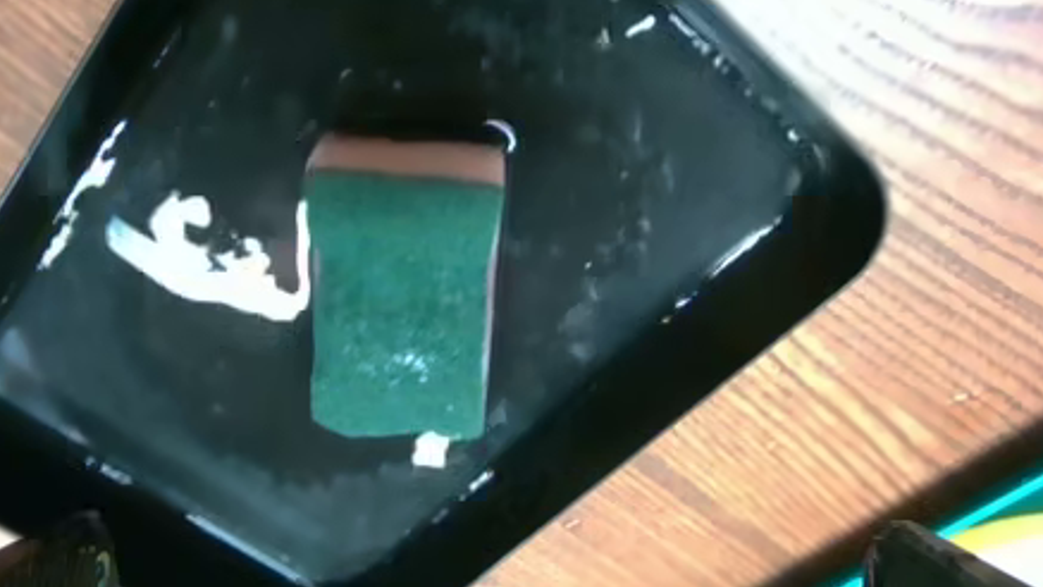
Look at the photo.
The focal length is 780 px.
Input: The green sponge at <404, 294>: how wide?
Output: 2.0 inches
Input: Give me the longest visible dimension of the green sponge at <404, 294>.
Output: 3.6 inches
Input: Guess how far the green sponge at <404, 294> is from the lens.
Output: 8.8 inches
